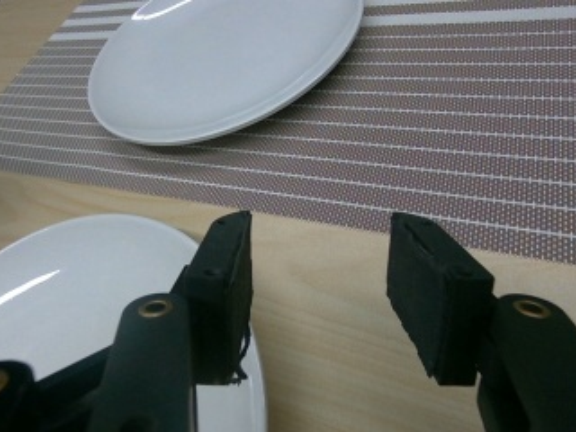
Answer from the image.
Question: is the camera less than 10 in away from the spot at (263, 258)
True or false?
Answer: True.

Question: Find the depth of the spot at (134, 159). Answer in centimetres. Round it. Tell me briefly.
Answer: Looking through the camera, the spot at (134, 159) is about 25 cm away.

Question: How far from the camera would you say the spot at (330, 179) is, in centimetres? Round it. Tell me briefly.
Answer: The camera is separated from the spot at (330, 179) by 20 cm.

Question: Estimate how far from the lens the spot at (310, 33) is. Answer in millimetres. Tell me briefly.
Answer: Seen from the camera, the spot at (310, 33) lies at a depth of 263 mm.

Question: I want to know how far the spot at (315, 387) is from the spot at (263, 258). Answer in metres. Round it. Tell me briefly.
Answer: Taking depth into account, the spot at (315, 387) and the spot at (263, 258) are 0.06 m apart.

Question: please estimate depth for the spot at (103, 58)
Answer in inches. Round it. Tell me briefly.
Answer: The spot at (103, 58) is at a depth of 12 in.

